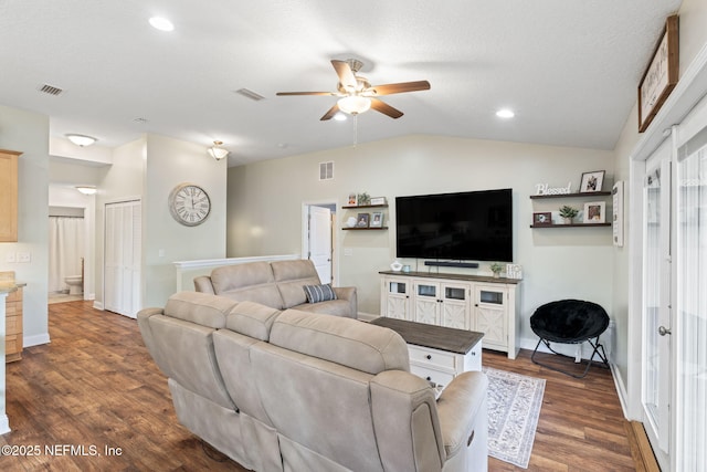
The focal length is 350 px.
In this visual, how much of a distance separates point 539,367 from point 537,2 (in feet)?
11.4

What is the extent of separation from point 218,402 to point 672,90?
111 inches

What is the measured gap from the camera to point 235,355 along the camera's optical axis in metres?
1.72

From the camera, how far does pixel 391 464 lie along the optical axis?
1.25 metres

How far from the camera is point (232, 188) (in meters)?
7.65

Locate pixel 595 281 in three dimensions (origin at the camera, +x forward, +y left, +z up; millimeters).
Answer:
(3979, -2766, -517)

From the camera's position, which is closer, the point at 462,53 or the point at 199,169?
the point at 462,53

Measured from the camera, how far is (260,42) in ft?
8.54

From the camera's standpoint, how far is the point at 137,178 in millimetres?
5480

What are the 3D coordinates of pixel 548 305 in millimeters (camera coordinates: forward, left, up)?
(4055, -2267, -809)

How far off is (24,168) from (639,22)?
19.8 feet

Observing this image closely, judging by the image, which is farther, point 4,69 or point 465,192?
point 465,192

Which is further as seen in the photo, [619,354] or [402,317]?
[402,317]

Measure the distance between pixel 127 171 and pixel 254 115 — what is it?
9.50 feet

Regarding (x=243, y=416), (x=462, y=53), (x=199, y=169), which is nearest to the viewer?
(x=243, y=416)

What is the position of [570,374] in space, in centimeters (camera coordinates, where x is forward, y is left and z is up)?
(361, -225, -143)

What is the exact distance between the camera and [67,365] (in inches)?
147

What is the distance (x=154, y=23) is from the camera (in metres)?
2.42

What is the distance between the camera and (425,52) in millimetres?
2457

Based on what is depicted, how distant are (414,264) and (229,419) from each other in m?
3.72

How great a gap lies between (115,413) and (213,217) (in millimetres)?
3810

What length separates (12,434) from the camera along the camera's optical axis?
2.44m

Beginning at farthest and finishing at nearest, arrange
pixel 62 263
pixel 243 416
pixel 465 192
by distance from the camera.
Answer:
pixel 62 263, pixel 465 192, pixel 243 416
